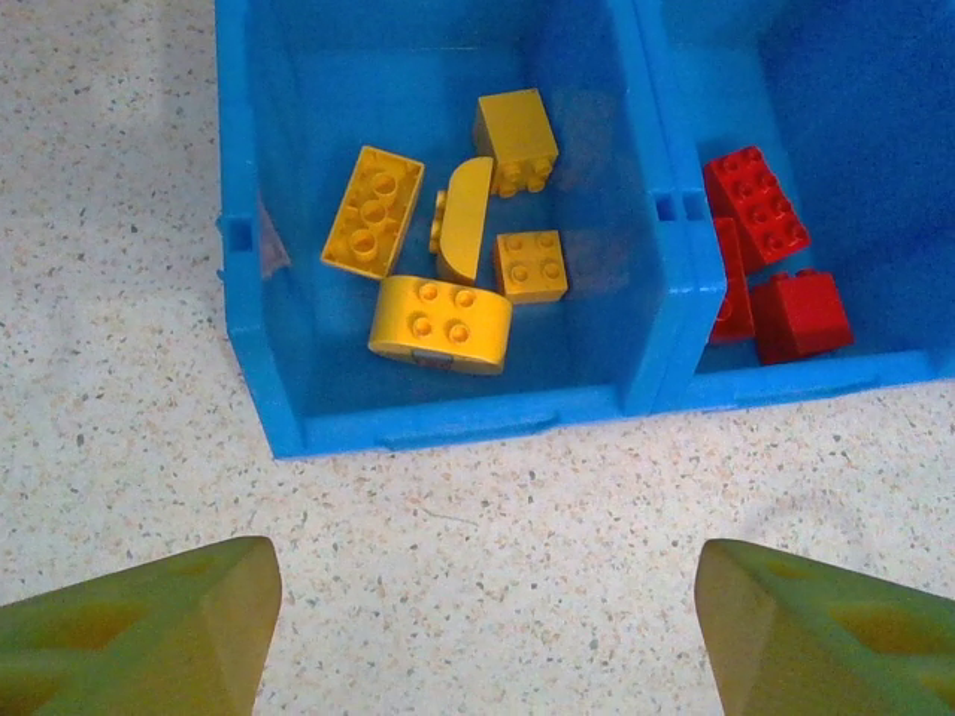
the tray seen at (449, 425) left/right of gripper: left
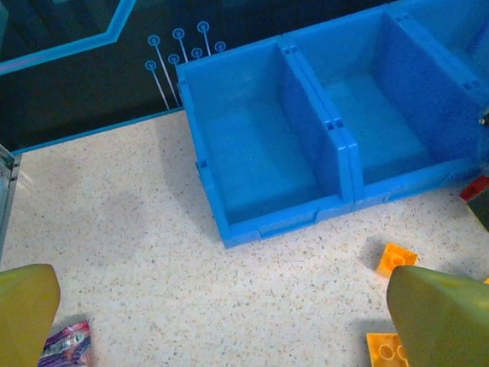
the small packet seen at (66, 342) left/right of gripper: left
